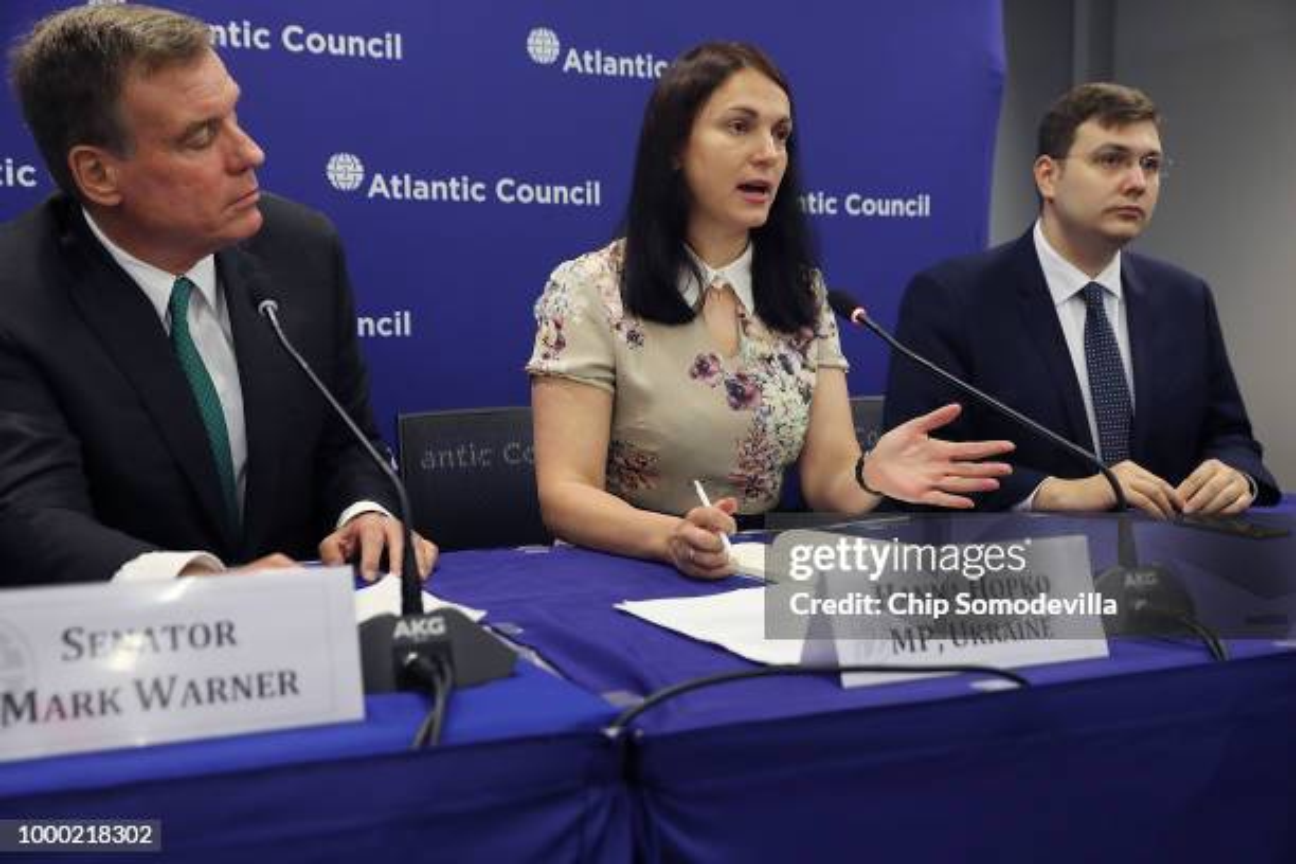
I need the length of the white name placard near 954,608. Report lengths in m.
0.28 meters
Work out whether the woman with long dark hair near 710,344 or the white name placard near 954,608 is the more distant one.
the woman with long dark hair
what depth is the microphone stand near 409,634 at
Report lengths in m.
1.52 meters
